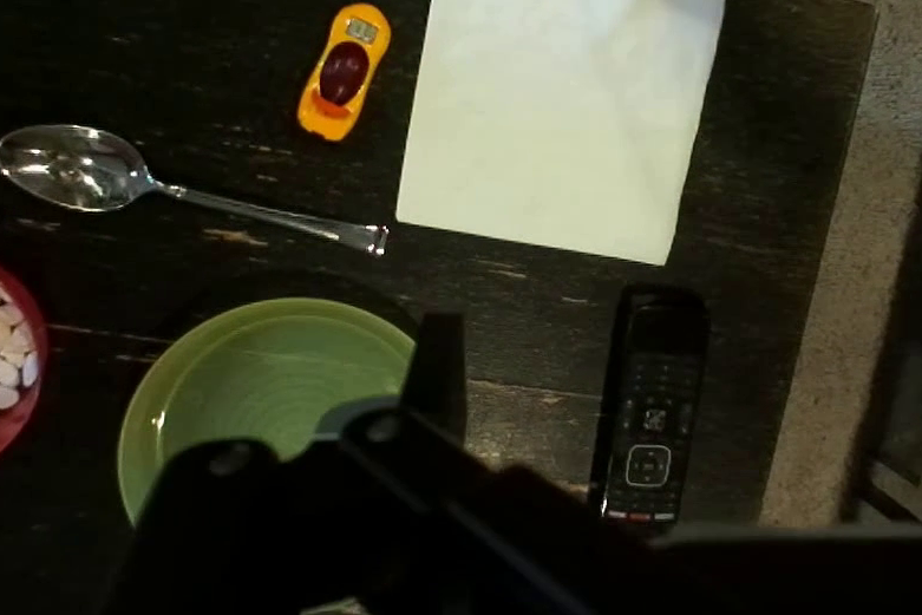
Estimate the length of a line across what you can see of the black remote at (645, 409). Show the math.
Physical size ≈ 5.8 cm
Edge pixels: (602, 402), (694, 417)
Size in the image = √((694 − 602)² + (417 − 402)²) = 93 px
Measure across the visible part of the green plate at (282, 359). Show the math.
Physical size ≈ 16.4 cm
Edge pixels: (119, 440), (397, 328)
Size in the image = √((397 − 119)² + (440 − 328)²) = 300 px
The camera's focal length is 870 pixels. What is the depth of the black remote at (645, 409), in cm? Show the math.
Depth = focal length × physical size ÷ size in the image = 870 × 5.8 ÷ 93 = 54.3 cm
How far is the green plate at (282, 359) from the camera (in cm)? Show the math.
Depth = focal length × physical size ÷ size in the image = 870 × 16.4 ÷ 300 = 47.6 cm
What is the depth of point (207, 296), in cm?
48.3
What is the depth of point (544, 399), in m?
0.531
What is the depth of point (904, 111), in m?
0.979
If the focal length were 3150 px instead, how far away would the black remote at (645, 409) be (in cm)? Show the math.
Depth = focal length × physical size ÷ size in the image = 3150 × 5.8 ÷ 93 = 196.5 cm
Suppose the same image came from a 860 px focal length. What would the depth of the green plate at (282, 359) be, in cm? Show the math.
Depth = focal length × physical size ÷ size in the image = 860 × 16.4 ÷ 300 = 47.0 cm
